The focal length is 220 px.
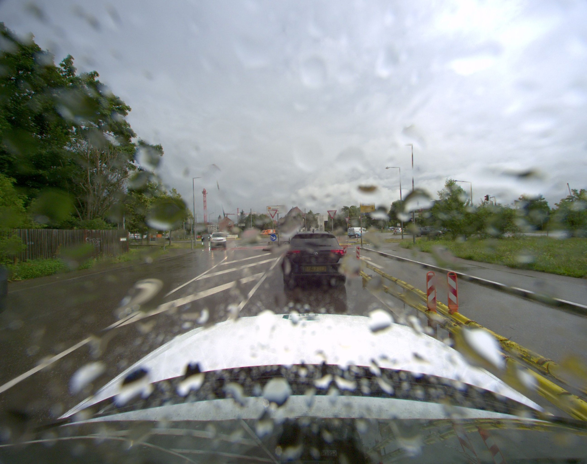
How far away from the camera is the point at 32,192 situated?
12513 millimetres

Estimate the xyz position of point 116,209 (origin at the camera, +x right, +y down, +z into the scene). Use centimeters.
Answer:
(-1177, -140, 1432)

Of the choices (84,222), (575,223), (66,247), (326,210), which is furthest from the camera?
(575,223)

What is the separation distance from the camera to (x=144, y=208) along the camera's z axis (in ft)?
119

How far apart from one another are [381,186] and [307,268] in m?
18.7

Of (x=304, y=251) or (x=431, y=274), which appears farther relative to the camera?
(x=304, y=251)

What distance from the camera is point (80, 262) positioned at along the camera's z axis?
1099cm

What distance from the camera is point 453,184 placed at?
21.3 meters

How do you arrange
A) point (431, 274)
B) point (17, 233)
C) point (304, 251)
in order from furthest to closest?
point (17, 233), point (304, 251), point (431, 274)

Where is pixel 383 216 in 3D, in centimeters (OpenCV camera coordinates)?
(853, -143, 2186)

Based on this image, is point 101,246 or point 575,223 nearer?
point 101,246

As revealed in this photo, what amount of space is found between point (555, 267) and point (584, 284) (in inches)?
67.8

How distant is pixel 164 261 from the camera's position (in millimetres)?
14976

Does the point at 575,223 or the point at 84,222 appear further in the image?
the point at 575,223

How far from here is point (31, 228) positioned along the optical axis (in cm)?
1019

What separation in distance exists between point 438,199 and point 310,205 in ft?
45.4

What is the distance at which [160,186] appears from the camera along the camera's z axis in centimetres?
3950

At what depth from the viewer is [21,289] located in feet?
13.5

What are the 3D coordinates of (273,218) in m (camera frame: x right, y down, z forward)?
(-2.04, -1.00, 18.39)

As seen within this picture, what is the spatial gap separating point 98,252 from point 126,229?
2688 mm

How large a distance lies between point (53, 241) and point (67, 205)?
18.1 ft

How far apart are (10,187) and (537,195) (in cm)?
10456

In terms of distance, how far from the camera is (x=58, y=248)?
10.1m
